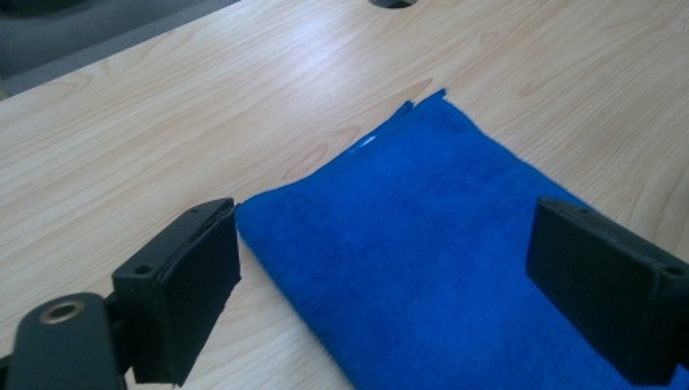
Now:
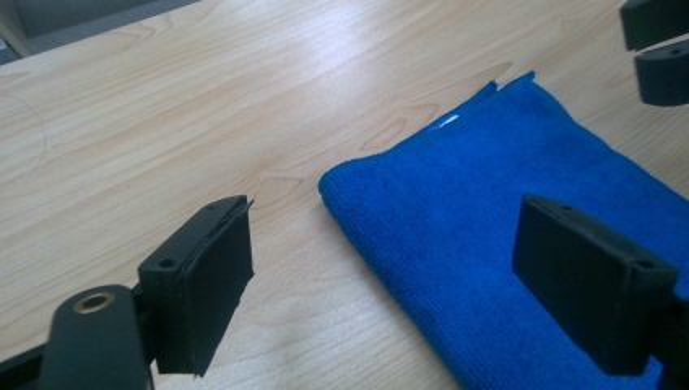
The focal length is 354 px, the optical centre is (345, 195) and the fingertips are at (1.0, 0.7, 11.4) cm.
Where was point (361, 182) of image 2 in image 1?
[269, 212]
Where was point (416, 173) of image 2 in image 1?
[330, 197]
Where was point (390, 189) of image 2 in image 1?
[299, 216]
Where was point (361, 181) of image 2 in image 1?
[270, 211]
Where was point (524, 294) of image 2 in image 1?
[427, 306]
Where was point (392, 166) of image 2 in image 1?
[305, 193]
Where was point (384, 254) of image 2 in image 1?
[290, 280]
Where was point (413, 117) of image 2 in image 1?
[334, 142]
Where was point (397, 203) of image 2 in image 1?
[305, 230]
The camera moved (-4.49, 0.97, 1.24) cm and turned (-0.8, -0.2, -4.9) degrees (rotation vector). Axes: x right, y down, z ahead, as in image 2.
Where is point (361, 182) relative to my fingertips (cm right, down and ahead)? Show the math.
Same point in image 1: (269, 212)
Lens distortion: small
With the camera's turn undone = (269, 212) rotated by (0.8, 0.2, 4.9) degrees = (269, 201)
Shift in x = 269 − 361 = -92 px
Pixels from centre = 269 − 345 = -76 px
Depth = (focal length × move right − pixels from centre × move ahead) / shift = (354 × (-4.49) − (-76) × 1.24) / (-92) = (-1589.46 − (-94.24)) / (-92) = -1495.22 / (-92) = 16.3 cm
Right of the camera = (x − centre x) × depth / focal length = (361 − 345) × 16.3 / 354 = 0.7 cm
Down from the camera = (y − centre y) × depth / focal length = (182 − 195) × 16.3 / 354 = -0.6 cm
Offset = (right, down, depth) − fingertips = (0.7, -0.6, 16.3) − (1.0, 0.7, 11.4) = (-0.3, -1.3, 4.9) cm
Between the fingers? no
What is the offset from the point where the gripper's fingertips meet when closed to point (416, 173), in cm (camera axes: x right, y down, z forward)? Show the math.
Same point in image 1: (330, 197)
Lens distortion: small
With the camera's turn undone = (330, 197) rotated by (0.8, 0.2, 4.9) degrees = (331, 191)
Shift in x = 331 − 416 = -85 px
Pixels from centre = 331 − 345 = -14 px
Depth = (focal length × move right − pixels from centre × move ahead) / shift = (354 × (-4.49) − (-14) × 1.24) / (-85) = (-1589.46 − (-17.36)) / (-85) = -1572.1 / (-85) = 18.5 cm
Right of the camera = (x − centre x) × depth / focal length = (416 − 345) × 18.5 / 354 = 3.7 cm
Down from the camera = (y − centre y) × depth / focal length = (173 − 195) × 18.5 / 354 = -1.1 cm
Offset = (right, down, depth) − fingertips = (3.7, -1.1, 18.5) − (1.0, 0.7, 11.4) = (2.7, -1.8, 7.1) cm
Between the fingers? no
